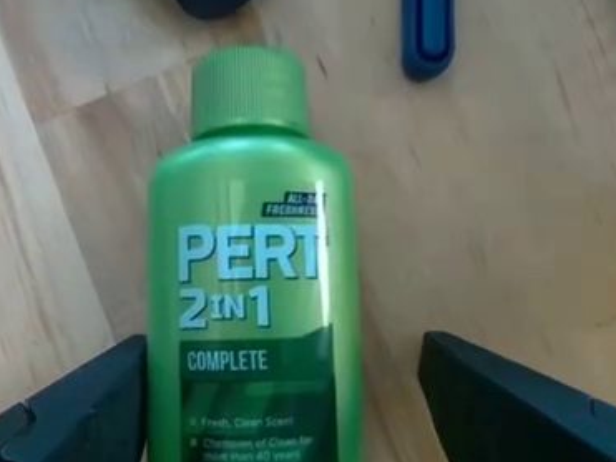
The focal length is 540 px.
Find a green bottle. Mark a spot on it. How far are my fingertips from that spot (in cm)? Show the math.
Where the fingertips would meet: at (299, 352), depth ≈ 10.9 cm
Green bottle: at (253, 273), depth ≈ 8.5 cm
Forward = object depth − fingertip depth = 8.5 − 10.9 = -2.4 cm
Right of the fingertips ≈ -1.0 cm
Down from the fingertips ≈ -1.6 cm
Straight-line distance = √(forward² + right² + down²) = √((-2.4)² + (-1.0)² + (-1.6)²) = 3.1 cm
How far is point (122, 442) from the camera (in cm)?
8.4
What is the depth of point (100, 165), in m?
0.113
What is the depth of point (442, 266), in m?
0.107
